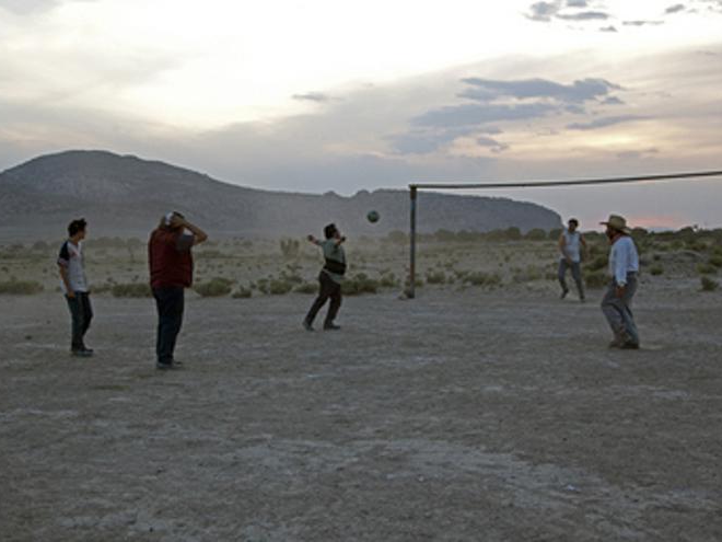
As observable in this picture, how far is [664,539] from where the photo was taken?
4.76 m

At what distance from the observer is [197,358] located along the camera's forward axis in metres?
11.9

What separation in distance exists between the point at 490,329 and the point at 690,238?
2110 inches

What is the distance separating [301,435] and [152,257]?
4.42 meters

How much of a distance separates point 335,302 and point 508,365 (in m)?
4.82

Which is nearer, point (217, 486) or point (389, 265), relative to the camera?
point (217, 486)

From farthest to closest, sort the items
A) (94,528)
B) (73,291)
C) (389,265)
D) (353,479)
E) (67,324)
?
1. (389,265)
2. (67,324)
3. (73,291)
4. (353,479)
5. (94,528)

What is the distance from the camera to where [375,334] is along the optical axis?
14.8 m

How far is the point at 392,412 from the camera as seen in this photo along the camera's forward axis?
8242mm

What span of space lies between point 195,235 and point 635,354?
20.5 feet

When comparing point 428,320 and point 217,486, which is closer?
point 217,486

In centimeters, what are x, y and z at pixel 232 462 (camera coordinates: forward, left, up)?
(631, 94, -141)

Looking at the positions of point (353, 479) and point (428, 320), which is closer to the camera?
point (353, 479)

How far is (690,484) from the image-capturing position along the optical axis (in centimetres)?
580

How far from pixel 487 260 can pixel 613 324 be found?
35689mm

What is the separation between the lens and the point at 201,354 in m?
12.4

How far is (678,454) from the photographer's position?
21.6ft

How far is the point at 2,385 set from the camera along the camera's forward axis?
9648mm

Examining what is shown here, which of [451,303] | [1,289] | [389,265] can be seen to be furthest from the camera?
[389,265]

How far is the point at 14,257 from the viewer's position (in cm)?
5992

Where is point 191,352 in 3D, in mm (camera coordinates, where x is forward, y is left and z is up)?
(12641, 2491, -1193)

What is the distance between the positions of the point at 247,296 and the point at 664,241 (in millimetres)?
43497

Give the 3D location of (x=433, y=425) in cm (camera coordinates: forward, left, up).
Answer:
(765, -64, -136)
